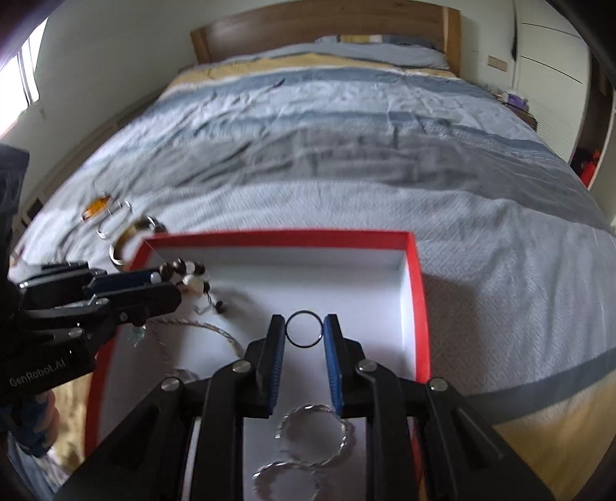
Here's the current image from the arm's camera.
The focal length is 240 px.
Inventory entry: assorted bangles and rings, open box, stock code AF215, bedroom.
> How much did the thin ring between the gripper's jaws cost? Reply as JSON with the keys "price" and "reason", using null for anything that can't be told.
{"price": null, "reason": "The photo does not show what the ring cost."}
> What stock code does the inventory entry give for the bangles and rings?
AF215
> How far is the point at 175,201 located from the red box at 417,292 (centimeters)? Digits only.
27.7
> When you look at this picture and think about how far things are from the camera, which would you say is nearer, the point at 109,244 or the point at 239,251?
point at 239,251
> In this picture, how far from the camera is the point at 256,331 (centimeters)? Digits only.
14.7
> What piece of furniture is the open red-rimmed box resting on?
A bed
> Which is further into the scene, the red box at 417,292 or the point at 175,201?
point at 175,201
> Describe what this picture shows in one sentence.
A black gripper holds a thin ring above an open red-rimmed box containing bracelets or bangles, on a bed with striped grey, blue and yellow bedding.
